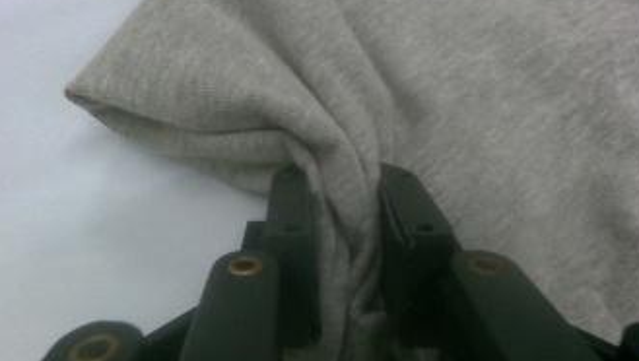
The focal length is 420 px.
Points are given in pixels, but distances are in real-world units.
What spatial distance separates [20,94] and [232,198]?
0.07 m

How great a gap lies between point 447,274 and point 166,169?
0.240 feet

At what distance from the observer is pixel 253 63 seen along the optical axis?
0.285ft

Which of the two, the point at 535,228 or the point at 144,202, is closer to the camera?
the point at 535,228

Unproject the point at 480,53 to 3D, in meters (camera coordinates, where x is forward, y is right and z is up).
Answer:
(0.096, 0.036, 0.029)

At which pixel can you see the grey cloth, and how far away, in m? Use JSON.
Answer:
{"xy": [356, 224], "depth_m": 0.086}

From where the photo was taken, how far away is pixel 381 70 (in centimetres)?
9.4

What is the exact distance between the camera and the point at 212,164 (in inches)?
3.72

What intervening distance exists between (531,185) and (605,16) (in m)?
0.05

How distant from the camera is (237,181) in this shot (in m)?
0.09

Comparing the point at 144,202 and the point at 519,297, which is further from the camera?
the point at 144,202

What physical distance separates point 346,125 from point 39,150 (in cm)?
8.0

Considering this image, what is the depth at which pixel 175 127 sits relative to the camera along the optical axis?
8.8 centimetres

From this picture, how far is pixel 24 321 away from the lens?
93 mm

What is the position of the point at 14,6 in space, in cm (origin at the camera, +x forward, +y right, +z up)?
(11.6, -8.8, 5.0)

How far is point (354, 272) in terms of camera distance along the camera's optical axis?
0.283ft

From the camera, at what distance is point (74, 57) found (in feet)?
0.38

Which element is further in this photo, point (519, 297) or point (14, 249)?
point (14, 249)
